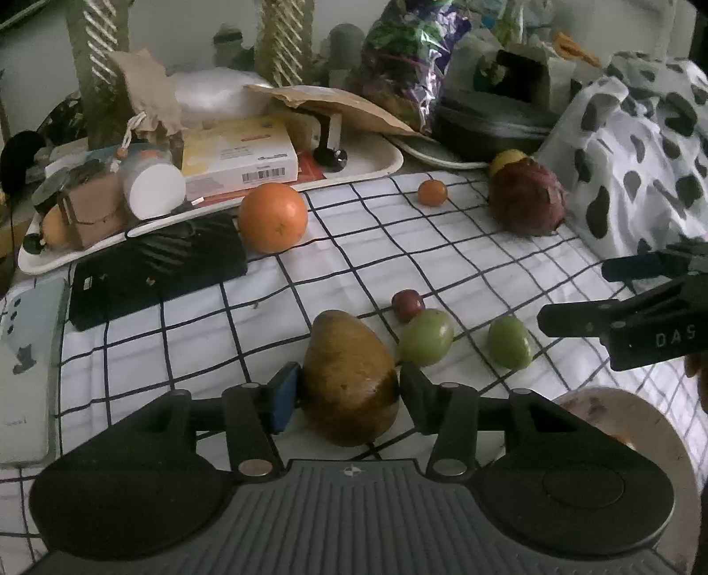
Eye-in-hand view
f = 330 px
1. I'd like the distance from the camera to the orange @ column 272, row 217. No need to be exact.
8 in.
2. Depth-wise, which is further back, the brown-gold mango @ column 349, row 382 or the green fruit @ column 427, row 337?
The green fruit.
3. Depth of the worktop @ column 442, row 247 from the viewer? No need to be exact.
9 in.
